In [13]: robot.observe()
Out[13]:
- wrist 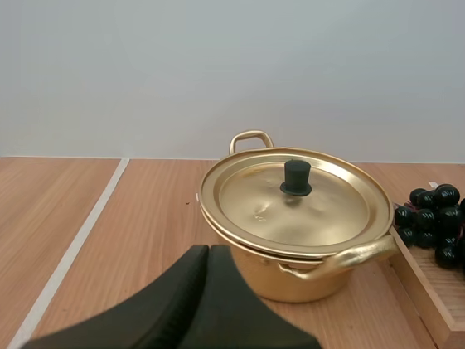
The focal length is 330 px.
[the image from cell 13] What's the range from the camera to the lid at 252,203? 0.277 m
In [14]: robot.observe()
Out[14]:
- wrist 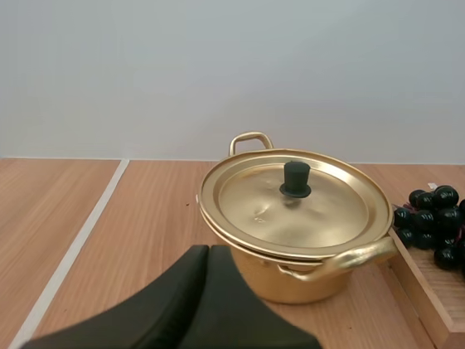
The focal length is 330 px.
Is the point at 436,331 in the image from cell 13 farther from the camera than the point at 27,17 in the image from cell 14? no
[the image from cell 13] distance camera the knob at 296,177 0.275 m
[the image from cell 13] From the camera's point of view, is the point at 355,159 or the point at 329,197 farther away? the point at 355,159
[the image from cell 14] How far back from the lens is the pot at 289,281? 0.245 m
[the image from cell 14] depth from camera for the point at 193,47 0.417 m
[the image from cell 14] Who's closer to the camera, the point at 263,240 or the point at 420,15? the point at 263,240
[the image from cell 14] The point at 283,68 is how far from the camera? 0.431 m
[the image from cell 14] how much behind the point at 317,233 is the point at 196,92 0.202 m
